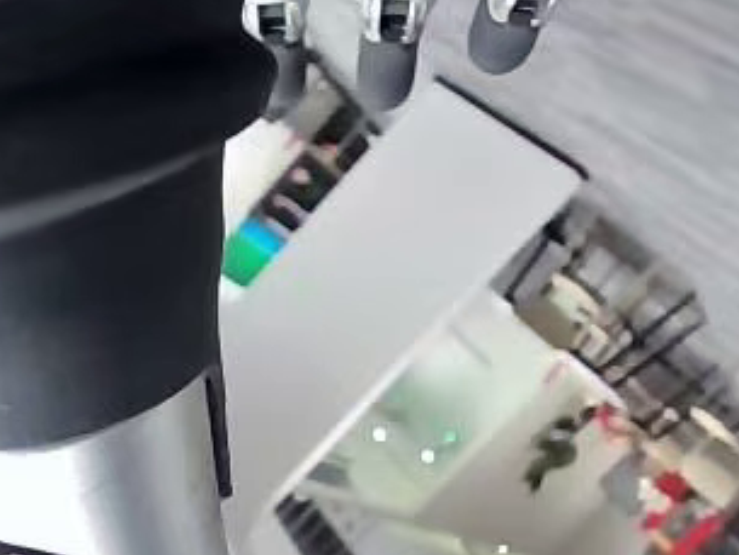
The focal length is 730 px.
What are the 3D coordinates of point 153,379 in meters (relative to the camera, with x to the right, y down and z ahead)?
(-0.019, 0.009, 0.064)

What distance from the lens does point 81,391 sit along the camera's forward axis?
0.190 ft

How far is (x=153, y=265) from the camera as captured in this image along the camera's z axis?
0.06m

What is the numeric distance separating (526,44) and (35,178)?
0.20 metres

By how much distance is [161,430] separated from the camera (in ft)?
0.21

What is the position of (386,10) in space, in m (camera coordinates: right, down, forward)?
(0.003, -0.058, 0.160)

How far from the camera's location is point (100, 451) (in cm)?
6.2

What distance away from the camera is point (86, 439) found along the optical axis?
60 millimetres

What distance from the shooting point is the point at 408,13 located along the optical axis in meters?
0.17

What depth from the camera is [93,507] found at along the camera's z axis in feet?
0.21

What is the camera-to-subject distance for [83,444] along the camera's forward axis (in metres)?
0.06

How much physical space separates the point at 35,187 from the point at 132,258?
1.0 centimetres

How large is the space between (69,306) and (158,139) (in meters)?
0.01

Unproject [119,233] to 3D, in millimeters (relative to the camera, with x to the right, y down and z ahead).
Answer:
(-19, -3, 55)

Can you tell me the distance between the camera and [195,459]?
0.07m
